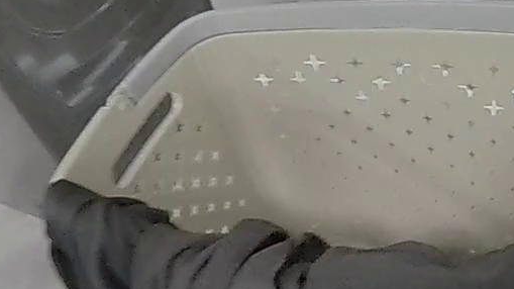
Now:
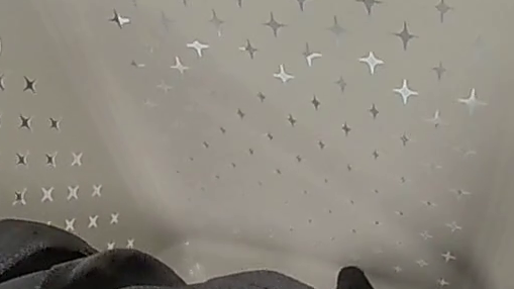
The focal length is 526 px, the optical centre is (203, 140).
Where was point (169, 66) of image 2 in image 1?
[297, 108]
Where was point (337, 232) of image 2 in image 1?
[424, 222]
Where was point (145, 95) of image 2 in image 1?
[278, 129]
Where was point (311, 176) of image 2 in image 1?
[405, 181]
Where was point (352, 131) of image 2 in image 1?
[434, 149]
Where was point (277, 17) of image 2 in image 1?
[378, 76]
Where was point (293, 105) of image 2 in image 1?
[391, 133]
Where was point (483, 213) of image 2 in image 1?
out of view
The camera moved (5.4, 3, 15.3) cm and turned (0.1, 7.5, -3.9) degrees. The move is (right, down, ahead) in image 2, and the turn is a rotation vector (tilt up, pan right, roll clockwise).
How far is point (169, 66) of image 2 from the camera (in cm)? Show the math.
In image 1: (297, 108)
Lens distortion: small
Corrected for the turn = (297, 108) rotated by (-0.1, -7.5, 3.9) degrees = (229, 113)
Parallax in x = 229 − 169 = 60 px
Pixels from centre = 229 − 203 = 26 px
Depth = (focal length × move right − pixels from centre × move ahead) ÷ parallax = (526 × 5.4 − 26 × 15.3) ÷ 60 = (2840.4 − 397.8) ÷ 60 = 2442.6 ÷ 60 = 40.7 cm
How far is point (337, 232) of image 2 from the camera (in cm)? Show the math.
In image 1: (424, 222)
Lens distortion: too large to triangulate
Depth ≈ 44.8 cm
